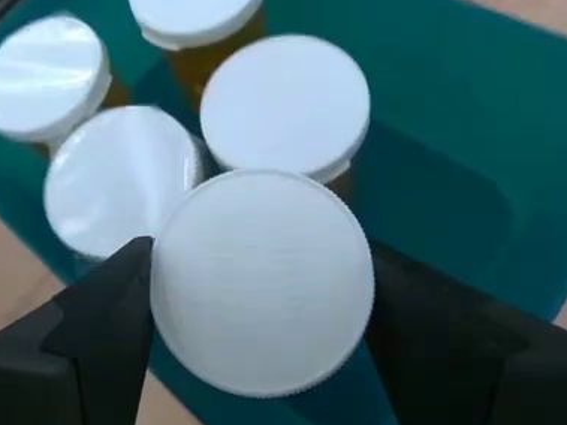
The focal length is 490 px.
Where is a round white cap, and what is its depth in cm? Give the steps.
Location: (284, 109)
Opposite edges: (205, 92), (368, 116)
Size in the image = √((368 − 205)² + (116 − 92)²) = 165 px
True size ≈ 4.3 cm
Depth = focal length × true size ÷ size in the image = 490 × 4.3 ÷ 165 = 12.8 cm
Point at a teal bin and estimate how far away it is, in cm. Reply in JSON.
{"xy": [519, 126], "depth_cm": 14.5}
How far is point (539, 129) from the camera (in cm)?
14.0
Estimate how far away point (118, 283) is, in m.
0.081
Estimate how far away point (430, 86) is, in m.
0.162
